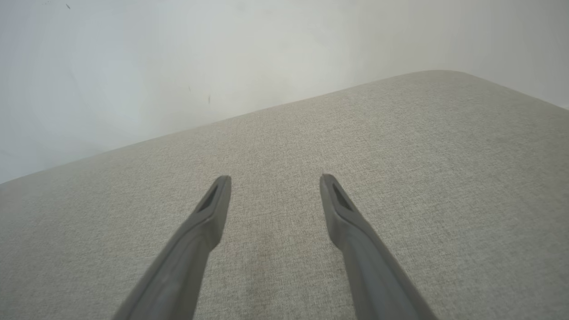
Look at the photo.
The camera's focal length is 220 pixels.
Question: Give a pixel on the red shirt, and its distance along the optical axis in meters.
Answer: I'd need a view that shows the red shirt, and this one doesn't.

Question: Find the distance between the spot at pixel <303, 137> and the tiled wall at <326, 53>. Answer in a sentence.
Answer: The camera can't see the tiled wall from here.

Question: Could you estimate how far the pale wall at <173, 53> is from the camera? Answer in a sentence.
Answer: The camera sees the pale wall at <173, 53> at a depth of 0.475 m.

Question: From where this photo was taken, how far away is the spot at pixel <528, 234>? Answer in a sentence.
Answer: From the viewpoint of this photo, the spot at pixel <528, 234> is 0.121 m away.

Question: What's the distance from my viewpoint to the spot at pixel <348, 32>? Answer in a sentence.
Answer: The spot at pixel <348, 32> is at a depth of 0.476 m.

